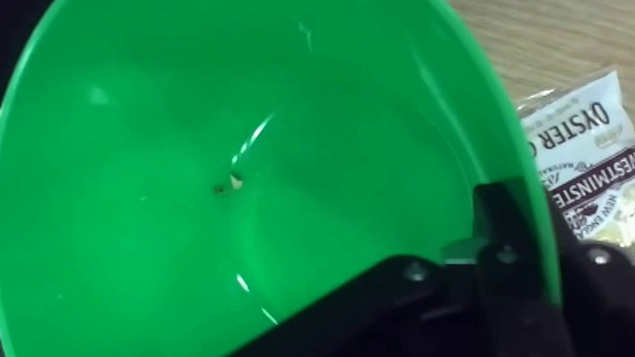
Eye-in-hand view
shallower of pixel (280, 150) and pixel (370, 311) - pixel (370, 311)
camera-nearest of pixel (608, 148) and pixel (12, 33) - pixel (608, 148)
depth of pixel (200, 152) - 0.223 m
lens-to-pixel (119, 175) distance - 0.215 m
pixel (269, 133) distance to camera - 0.222 m
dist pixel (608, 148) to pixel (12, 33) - 0.284 m
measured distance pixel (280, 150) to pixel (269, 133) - 0.007 m
